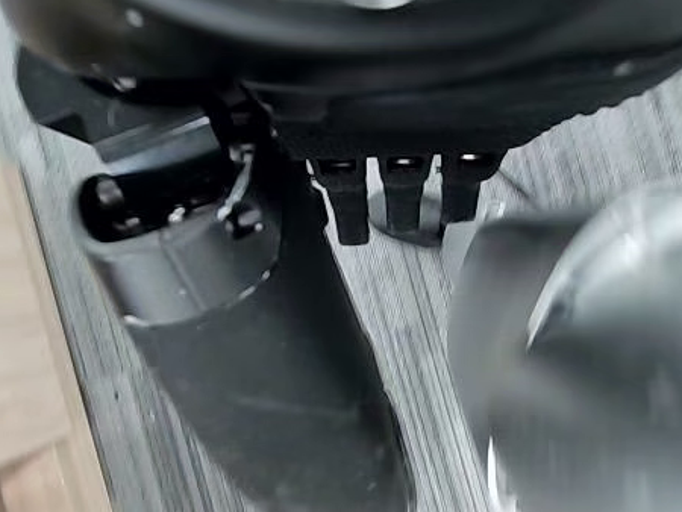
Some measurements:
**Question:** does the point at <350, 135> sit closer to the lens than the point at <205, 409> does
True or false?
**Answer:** True

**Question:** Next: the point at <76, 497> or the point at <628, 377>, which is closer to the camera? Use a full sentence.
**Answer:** Checking the point at <76, 497> against the point at <628, 377>, the one with less depth is the point at <628, 377>.

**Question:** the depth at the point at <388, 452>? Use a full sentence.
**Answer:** Along the camera's viewing axis, the point at <388, 452> is 4.4 in out.

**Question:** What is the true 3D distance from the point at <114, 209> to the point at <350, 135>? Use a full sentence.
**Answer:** The segment joining the point at <114, 209> and the point at <350, 135> has a length of 1.5 in.

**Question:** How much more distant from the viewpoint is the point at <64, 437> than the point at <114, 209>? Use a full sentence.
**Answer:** Relative to the camera, the point at <64, 437> is deeper than the point at <114, 209> by 21.0 in.

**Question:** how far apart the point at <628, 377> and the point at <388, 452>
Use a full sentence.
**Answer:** distance from the point at <628, 377> to the point at <388, 452> is roughly 2.3 in

